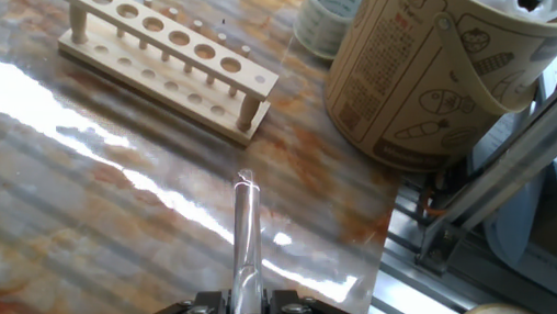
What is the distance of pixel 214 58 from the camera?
0.483 m

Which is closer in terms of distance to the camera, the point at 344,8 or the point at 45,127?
the point at 45,127

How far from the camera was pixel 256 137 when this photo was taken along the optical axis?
1.803 ft

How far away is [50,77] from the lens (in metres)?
0.515

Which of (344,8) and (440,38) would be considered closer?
(440,38)

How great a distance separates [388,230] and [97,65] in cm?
36.1

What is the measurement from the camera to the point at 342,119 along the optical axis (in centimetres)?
58.2

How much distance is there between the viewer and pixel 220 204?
48.5 cm

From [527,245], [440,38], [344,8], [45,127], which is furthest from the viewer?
[344,8]

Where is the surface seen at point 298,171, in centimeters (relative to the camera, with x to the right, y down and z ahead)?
(2.2, 1.6, 53.9)

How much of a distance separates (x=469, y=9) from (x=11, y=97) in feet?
1.420

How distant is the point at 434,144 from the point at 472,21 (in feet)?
0.514

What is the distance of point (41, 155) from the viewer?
459 millimetres

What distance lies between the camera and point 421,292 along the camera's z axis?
498mm

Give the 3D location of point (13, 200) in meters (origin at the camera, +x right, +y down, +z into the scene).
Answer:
(-0.232, 0.038, 0.426)

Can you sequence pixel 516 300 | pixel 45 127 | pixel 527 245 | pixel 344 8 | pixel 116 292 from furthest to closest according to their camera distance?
pixel 344 8 > pixel 527 245 > pixel 516 300 > pixel 45 127 > pixel 116 292

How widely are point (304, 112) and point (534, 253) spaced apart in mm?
302

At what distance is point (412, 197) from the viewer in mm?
570

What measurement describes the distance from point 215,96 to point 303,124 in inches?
4.28

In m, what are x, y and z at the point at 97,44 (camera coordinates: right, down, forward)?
(-0.202, -0.125, 0.546)

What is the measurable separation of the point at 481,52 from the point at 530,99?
0.119m

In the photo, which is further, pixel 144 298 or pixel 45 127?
pixel 45 127

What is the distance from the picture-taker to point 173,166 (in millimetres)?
496
